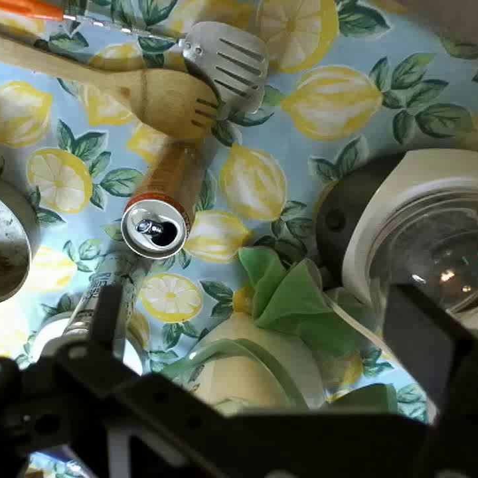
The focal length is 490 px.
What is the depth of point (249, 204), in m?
0.53
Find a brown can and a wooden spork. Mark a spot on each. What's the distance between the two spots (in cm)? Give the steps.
Brown can: pixel (159, 216), depth ≈ 38.8 cm
Wooden spork: pixel (167, 97), depth ≈ 48.7 cm
Gap across the image ≈ 12.5 cm
Depth gap = 48.7 − 38.8 = 9.9 cm
Total distance = √(gap across the image² + depth gap²) = √(12.5² + 9.9²) = 15.9 cm
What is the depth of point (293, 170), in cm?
50.9
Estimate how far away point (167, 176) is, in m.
0.42
